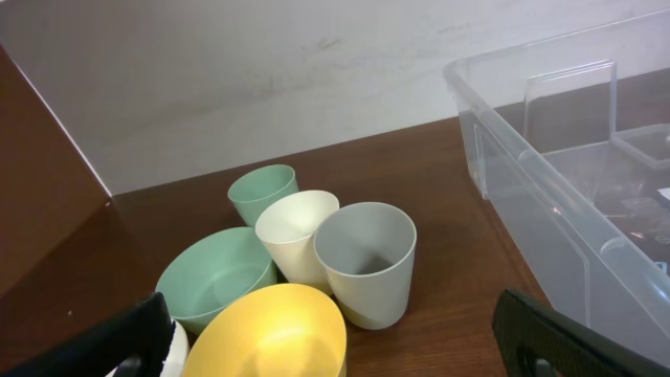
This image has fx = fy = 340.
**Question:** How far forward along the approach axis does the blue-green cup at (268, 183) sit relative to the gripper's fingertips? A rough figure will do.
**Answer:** Roughly 30 centimeters ahead of the tips.

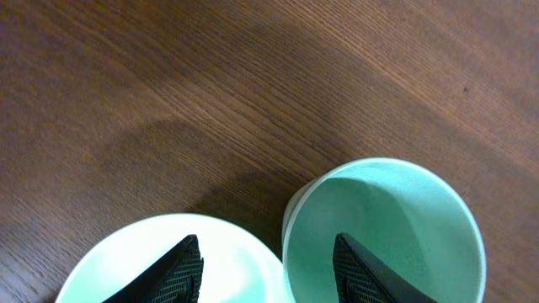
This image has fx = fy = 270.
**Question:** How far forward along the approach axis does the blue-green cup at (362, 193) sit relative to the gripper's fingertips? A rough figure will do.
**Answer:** Roughly 7 centimeters ahead of the tips.

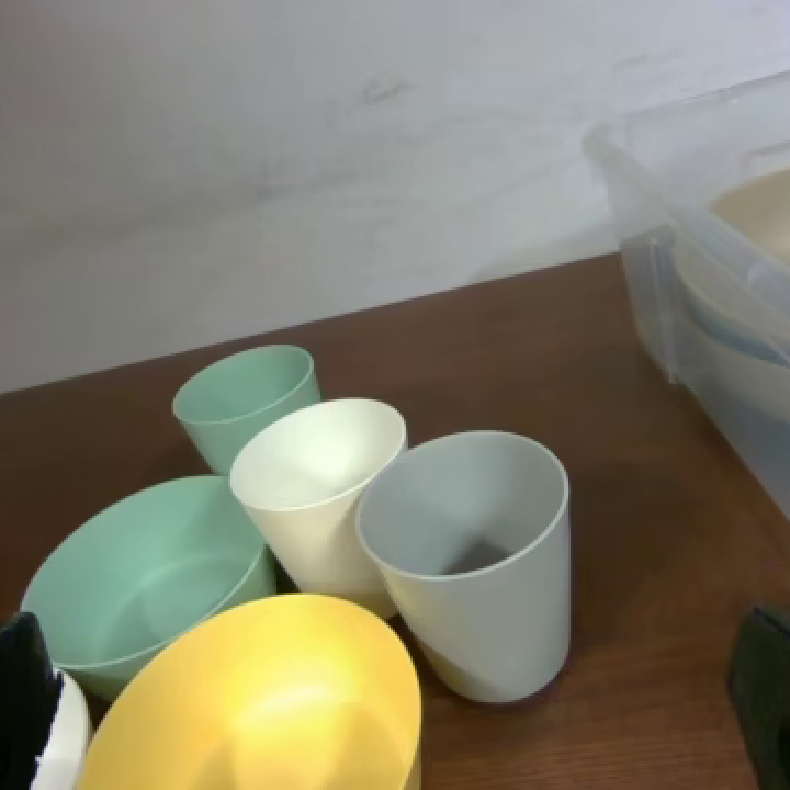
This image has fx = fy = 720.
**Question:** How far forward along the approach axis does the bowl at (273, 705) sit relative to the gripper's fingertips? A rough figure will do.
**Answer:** Roughly 13 centimeters ahead of the tips.

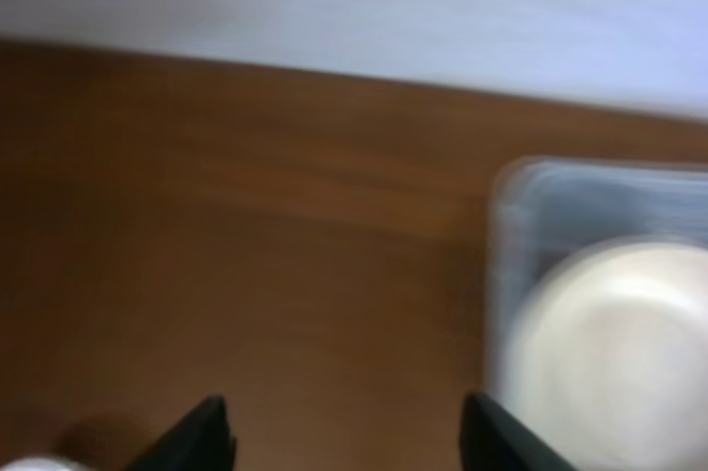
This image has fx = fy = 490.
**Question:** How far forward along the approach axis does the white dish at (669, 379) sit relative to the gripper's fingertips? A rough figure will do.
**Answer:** Roughly 21 centimeters ahead of the tips.

